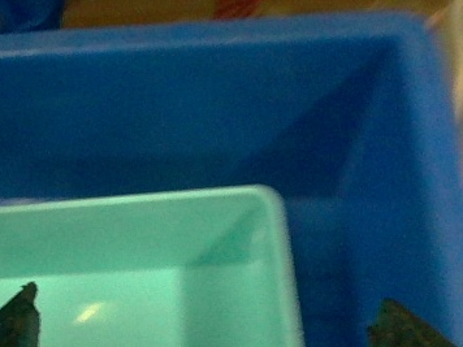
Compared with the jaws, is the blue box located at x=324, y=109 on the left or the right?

Right

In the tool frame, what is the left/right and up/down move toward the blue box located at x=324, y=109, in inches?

3.2 in right, 1.3 in down

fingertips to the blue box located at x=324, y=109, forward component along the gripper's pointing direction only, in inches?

7.7 in

